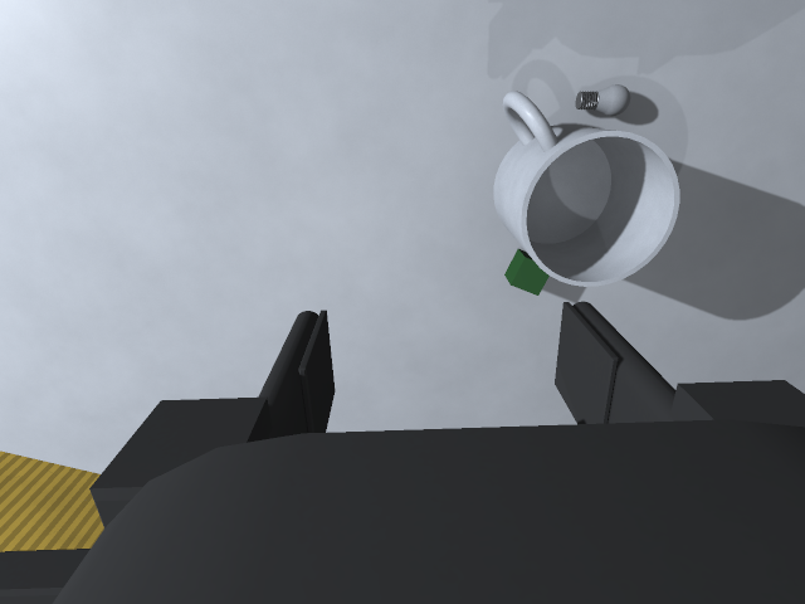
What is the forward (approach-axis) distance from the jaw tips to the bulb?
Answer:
23.6 cm
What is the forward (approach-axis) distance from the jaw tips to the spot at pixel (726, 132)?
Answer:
25.2 cm
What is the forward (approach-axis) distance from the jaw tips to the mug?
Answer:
24.9 cm
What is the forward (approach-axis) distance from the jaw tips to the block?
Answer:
22.9 cm
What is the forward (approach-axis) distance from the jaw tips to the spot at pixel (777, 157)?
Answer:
25.1 cm
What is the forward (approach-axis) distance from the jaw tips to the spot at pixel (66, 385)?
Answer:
25.9 cm
